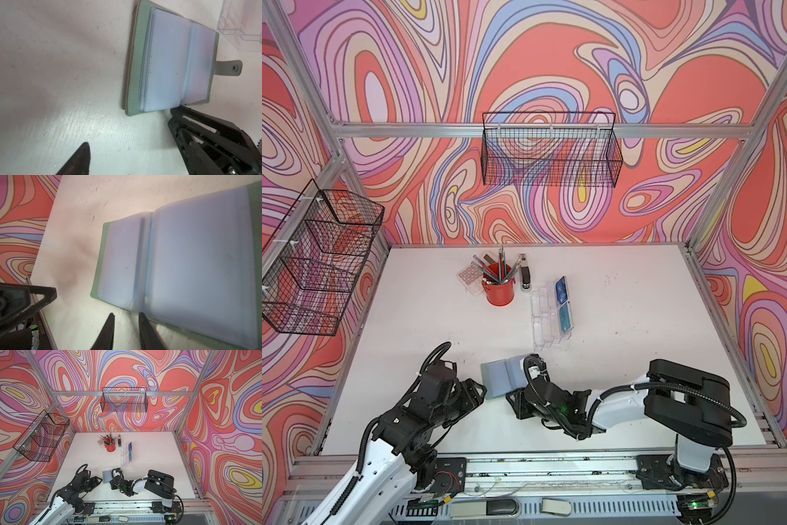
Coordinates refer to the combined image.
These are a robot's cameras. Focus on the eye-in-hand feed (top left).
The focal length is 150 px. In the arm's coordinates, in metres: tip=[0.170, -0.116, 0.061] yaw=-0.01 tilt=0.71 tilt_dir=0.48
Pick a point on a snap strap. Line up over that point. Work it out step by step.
Snap strap: pixel (228, 67)
Spot straight below the gripper: (100, 117)
Gap right in the picture ≈ 0.205 m
Gap up in the picture ≈ 0.025 m
Picture right, in the arm's axes = (cos(yaw), sin(yaw)) = (cos(-0.01), sin(-0.01)) = (1.000, -0.010)
Picture up, in the arm's axes = (-sin(yaw), cos(yaw)) = (0.010, 1.000)
Move = gap right × picture right + gap up × picture up = 0.205 × (1.000, -0.010) + 0.025 × (0.010, 1.000) = (0.205, 0.023) m
New position = tip + move = (0.170, -0.116) + (0.205, 0.023) = (0.375, -0.093) m
Distance to move = √(0.205² + 0.023²) = 0.206 m
Lined up before moving (within 0.02 m)? 0.206 ≥ 0.02, so no
